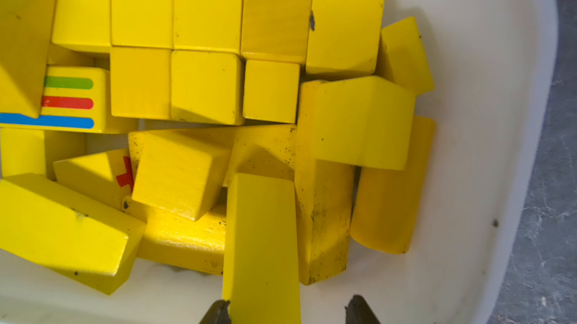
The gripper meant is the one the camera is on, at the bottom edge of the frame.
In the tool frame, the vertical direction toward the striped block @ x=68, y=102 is up.
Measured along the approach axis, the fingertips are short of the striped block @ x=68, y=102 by 6.4cm.
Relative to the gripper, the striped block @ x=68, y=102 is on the left.
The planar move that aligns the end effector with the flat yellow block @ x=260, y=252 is 1.0cm left and 1.2cm up.
